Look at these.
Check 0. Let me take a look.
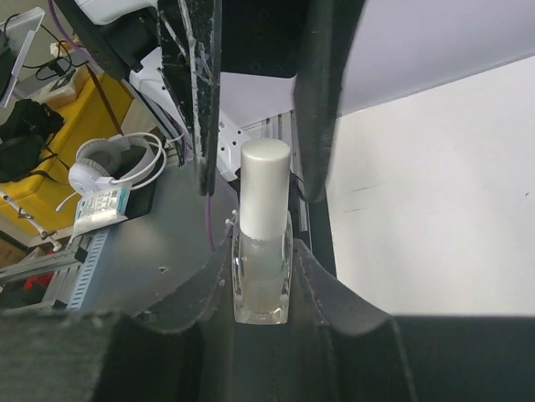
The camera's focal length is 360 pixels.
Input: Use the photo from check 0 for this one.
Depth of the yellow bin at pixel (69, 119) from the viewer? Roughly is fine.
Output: 100 inches
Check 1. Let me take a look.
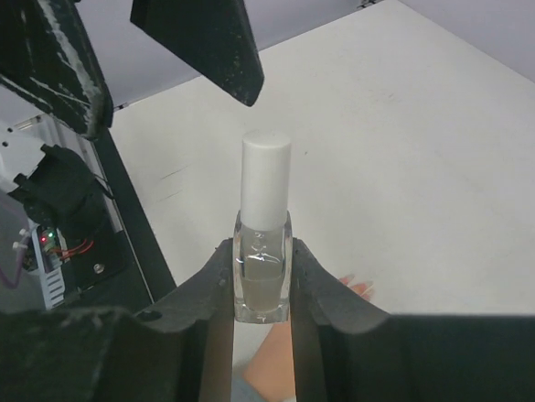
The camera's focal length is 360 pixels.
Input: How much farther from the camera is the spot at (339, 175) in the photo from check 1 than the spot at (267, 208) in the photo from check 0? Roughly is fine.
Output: 18 inches
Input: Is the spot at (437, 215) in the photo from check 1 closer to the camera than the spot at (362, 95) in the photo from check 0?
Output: yes
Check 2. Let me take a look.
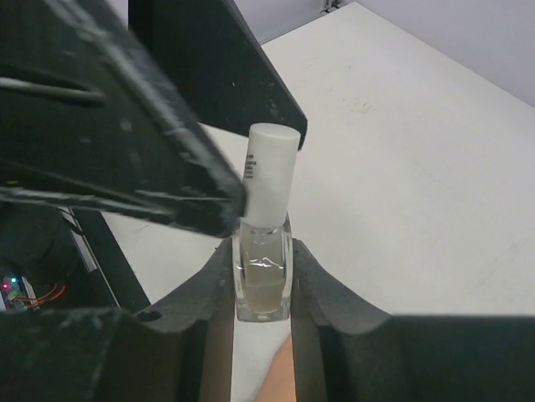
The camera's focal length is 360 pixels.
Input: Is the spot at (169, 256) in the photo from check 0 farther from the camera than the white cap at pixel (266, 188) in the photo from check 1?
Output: yes
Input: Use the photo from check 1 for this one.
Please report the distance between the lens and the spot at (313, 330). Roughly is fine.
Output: 3 inches
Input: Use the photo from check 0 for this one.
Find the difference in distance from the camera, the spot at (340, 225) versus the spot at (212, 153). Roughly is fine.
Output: 18 inches
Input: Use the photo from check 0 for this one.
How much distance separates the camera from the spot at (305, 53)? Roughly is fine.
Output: 6 inches
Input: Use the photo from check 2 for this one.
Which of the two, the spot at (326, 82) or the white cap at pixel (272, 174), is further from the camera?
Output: the spot at (326, 82)
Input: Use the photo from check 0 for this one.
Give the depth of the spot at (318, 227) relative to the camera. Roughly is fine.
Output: 23 inches
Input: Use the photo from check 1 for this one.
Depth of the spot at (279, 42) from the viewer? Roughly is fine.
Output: 31 inches
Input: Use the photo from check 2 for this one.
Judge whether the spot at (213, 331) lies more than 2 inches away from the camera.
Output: yes
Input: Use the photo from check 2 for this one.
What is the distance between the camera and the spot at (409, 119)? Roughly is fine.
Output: 25 inches
